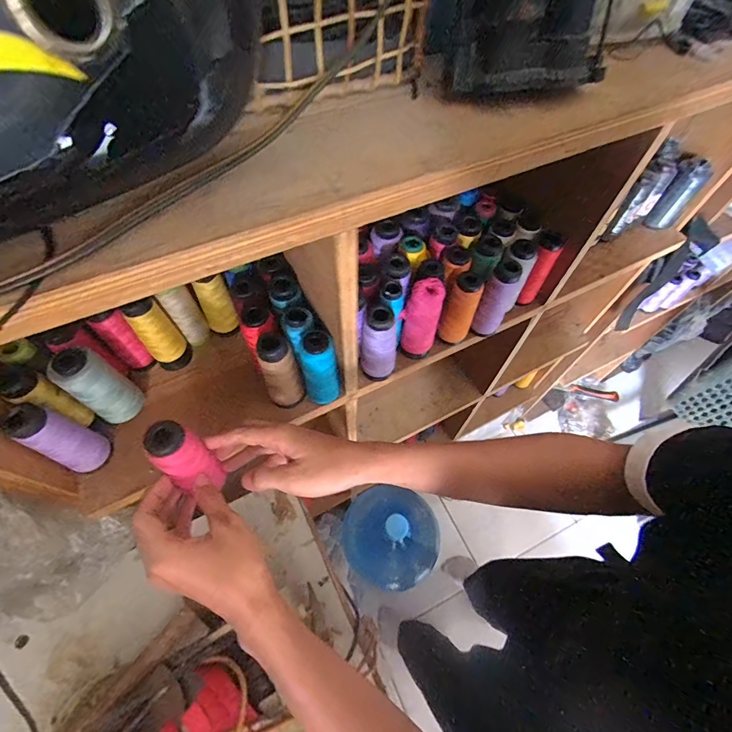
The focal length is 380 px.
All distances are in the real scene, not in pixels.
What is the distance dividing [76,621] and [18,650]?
0.228 feet

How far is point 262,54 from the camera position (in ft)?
0.85

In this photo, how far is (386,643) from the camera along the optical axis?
1130 millimetres

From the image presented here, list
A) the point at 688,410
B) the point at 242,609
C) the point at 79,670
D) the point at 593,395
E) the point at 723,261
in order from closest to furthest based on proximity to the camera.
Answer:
the point at 242,609
the point at 79,670
the point at 723,261
the point at 688,410
the point at 593,395

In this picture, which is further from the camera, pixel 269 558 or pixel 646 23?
pixel 269 558

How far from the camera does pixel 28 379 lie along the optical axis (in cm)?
36.9

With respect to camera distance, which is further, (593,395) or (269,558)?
(593,395)

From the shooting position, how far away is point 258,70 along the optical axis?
0.27 m

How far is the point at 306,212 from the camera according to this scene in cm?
24.1

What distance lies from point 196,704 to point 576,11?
29.84 inches

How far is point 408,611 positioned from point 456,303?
43.77 inches

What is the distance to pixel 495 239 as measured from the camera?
1.580ft

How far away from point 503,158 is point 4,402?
48.5 centimetres

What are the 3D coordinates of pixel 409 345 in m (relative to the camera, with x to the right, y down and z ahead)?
(0.058, -0.027, 0.495)

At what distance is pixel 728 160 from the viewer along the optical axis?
0.60 meters

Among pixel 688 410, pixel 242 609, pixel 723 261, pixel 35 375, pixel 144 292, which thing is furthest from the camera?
pixel 688 410

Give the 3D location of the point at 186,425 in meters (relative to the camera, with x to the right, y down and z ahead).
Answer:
(-0.221, 0.074, 0.463)

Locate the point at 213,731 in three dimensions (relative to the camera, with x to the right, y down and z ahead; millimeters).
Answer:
(-169, 404, 416)

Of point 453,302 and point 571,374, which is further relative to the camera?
point 571,374

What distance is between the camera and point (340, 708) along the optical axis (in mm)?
271

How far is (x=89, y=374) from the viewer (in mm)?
384

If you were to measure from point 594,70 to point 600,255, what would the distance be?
0.39 m

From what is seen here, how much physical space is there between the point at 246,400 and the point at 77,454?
0.595ft
